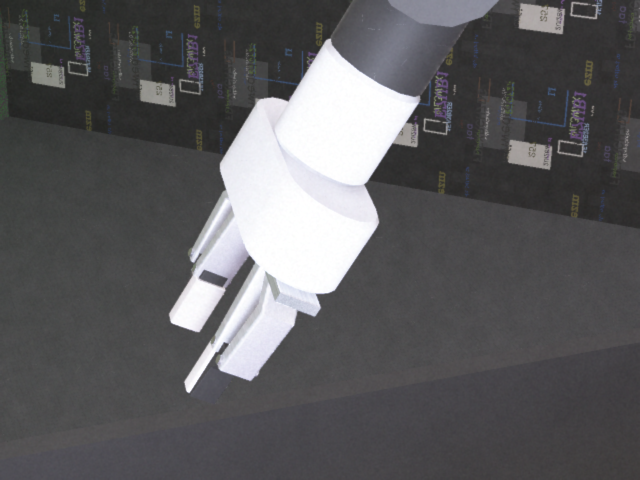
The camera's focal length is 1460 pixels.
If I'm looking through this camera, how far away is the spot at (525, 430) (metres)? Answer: About 1.09 m from the camera.
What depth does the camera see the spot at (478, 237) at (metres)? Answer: I'd say 3.60 m.
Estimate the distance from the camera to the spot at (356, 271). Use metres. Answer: It's about 3.42 m away.
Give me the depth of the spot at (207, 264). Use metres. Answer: It's 0.74 m away.
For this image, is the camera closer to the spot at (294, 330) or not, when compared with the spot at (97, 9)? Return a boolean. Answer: true
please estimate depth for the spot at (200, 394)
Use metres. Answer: The spot at (200, 394) sits about 0.70 m away.
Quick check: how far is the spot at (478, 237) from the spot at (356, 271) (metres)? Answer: I get 0.36 m.
